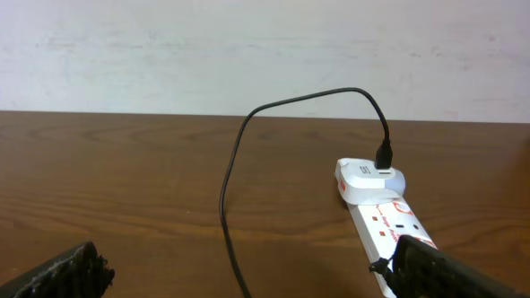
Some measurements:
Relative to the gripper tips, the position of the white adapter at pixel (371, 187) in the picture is higher.
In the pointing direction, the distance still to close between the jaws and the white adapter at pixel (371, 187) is 208 millimetres.
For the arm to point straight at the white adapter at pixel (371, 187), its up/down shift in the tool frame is 89 millimetres down.
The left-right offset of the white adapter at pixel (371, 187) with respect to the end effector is 144 millimetres right.
